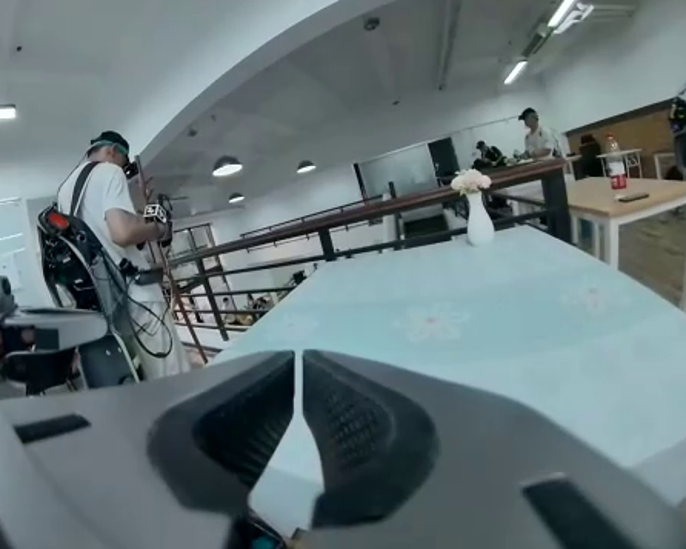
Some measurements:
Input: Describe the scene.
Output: A gripper is above a table with a pale blue, flower-patterned cover and a white vase of pale flowers. Behind it is a dark railing in a large white-walled room. A person in a white shirt and cap with a backpack stands on the left, and more people and tables are in the background.
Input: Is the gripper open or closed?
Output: Nearly closed, with a narrow gap
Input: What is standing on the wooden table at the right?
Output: A bottle with a red label
Input: What is the depth value of the white vase at <480, 223>? [centimeters]
Output: 83.7 centimeters
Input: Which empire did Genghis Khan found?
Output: The Mongol Empire
